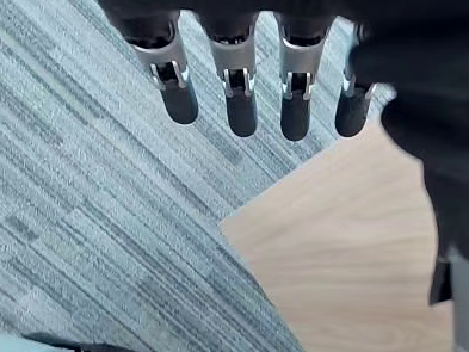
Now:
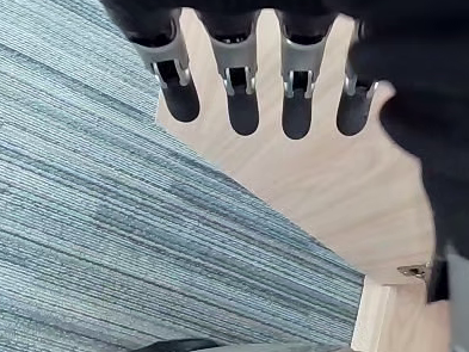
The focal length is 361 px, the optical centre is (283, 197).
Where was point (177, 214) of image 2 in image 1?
[204, 301]
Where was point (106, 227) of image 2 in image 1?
[145, 296]
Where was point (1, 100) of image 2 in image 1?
[106, 169]
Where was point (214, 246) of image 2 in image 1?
[225, 340]
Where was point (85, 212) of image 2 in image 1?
[133, 279]
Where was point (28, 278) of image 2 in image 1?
[67, 323]
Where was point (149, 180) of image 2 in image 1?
[193, 266]
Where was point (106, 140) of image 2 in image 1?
[172, 222]
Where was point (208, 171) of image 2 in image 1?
[242, 270]
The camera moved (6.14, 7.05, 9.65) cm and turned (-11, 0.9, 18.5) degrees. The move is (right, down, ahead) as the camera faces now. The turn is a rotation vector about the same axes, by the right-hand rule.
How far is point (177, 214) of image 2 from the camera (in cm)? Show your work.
In image 1: (204, 301)
Lens distortion: small
Without the rotation = (204, 301) rotated by (11, -0.9, -18.5) degrees = (226, 250)
Disparity in x = 226 - 177 = 49 px
Pixels from centre = 226 - 283 = -57 px
Depth = (focal length * move right - pixels from centre * move ahead) / disparity = (361 * 6.14 - (-57) * 9.65) / 49 = (2216.54 - (-550.05)) / 49 = 2766.59 / 49 = 56.5 cm
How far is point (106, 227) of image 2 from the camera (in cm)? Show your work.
In image 1: (145, 296)
Lens distortion: small
Without the rotation = (145, 296) rotated by (11, -0.9, -18.5) degrees = (171, 263)
Disparity in x = 171 - 106 = 65 px
Pixels from centre = 171 - 283 = -112 px
Depth = (focal length * move right - pixels from centre * move ahead) / disparity = (361 * 6.14 - (-112) * 9.65) / 65 = (2216.54 - (-1080.8)) / 65 = 3297.34 / 65 = 50.7 cm
